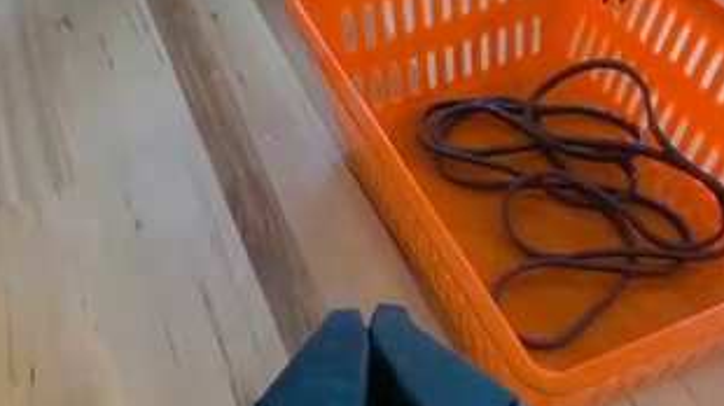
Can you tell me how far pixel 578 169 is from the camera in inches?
10.00

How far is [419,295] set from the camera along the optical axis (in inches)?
9.06

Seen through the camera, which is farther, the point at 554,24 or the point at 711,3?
the point at 554,24

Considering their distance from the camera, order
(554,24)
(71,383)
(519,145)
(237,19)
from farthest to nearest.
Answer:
1. (237,19)
2. (554,24)
3. (519,145)
4. (71,383)

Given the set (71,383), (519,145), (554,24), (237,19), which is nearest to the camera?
(71,383)

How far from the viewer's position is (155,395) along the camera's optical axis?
213mm

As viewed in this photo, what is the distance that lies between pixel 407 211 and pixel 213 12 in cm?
17.5

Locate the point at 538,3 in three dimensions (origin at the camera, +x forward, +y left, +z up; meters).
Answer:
(0.275, -0.062, 0.071)

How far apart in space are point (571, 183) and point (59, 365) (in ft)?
0.55

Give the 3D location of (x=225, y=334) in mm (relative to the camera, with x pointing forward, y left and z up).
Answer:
(225, 41, -39)

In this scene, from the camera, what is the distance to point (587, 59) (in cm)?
27.8

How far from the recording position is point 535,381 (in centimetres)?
15.0

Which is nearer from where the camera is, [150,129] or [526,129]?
[526,129]

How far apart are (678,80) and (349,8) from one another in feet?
0.34

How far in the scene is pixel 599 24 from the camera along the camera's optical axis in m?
0.27

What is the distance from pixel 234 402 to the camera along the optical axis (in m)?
0.21

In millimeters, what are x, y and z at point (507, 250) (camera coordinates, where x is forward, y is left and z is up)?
(237, -44, -15)

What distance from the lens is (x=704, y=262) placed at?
0.749 ft

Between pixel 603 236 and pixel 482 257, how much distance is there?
0.04 meters

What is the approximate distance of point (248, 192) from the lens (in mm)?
261

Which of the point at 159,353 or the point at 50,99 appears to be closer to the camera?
the point at 159,353

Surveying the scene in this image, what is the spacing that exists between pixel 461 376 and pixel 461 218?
16.7cm

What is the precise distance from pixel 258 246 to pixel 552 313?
93 mm
